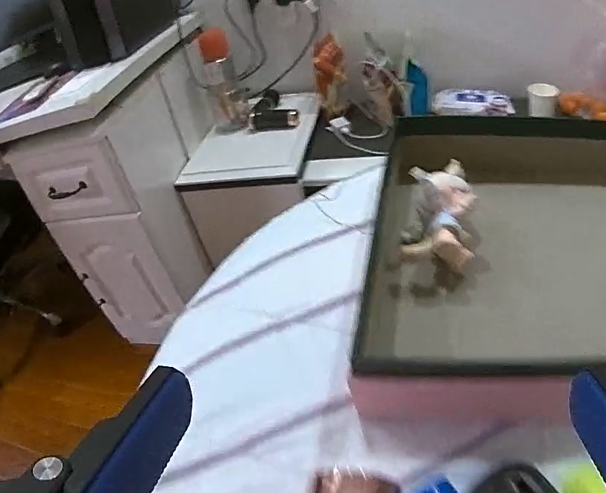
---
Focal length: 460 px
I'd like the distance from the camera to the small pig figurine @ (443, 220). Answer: About 27.8 centimeters.
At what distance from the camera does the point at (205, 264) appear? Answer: About 117.1 centimeters.
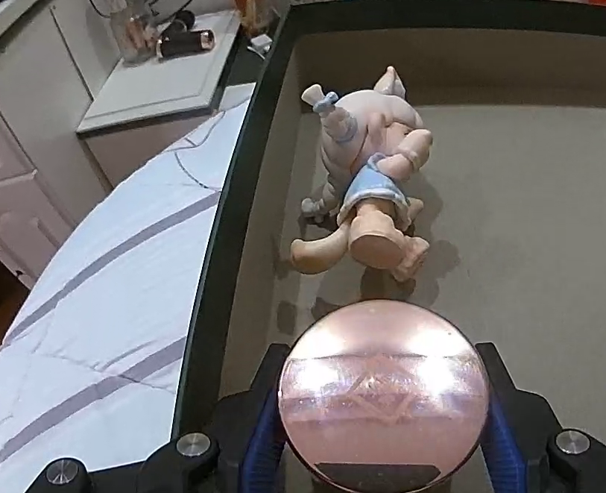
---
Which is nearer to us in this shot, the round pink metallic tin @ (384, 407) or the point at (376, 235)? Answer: The round pink metallic tin @ (384, 407).
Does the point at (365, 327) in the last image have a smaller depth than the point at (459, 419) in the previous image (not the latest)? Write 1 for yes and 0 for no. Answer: 1
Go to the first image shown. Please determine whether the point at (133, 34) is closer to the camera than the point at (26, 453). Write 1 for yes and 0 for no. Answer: 1
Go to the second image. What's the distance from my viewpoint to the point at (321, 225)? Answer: About 18.6 centimeters.
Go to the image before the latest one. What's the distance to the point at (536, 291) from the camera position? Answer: About 27.1 centimeters.
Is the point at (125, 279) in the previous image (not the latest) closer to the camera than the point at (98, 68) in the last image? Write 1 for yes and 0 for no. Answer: 0
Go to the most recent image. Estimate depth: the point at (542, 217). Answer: About 17.0 centimeters.
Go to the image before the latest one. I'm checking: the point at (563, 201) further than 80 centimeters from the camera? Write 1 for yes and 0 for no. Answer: 0
